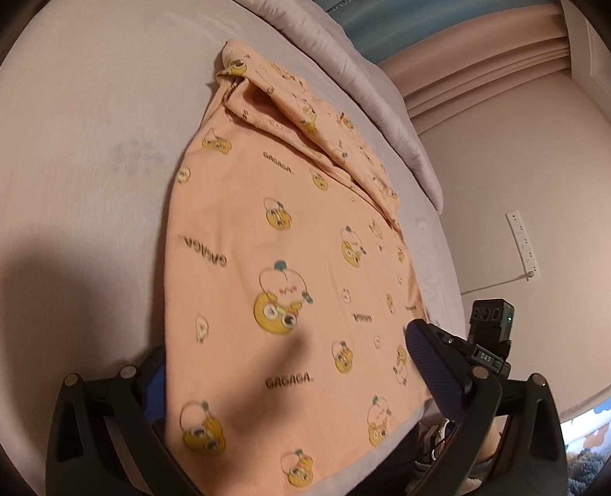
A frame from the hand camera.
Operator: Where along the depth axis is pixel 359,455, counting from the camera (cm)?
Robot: roughly 13.0 cm
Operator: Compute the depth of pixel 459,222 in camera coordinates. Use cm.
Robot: roughly 115.2 cm
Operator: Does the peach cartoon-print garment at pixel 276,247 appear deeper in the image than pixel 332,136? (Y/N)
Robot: N
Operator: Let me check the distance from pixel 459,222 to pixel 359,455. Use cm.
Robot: roughly 134.9 cm
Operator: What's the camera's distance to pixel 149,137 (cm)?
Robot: roughly 10.8 cm
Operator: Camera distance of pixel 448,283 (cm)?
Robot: roughly 63.5 cm
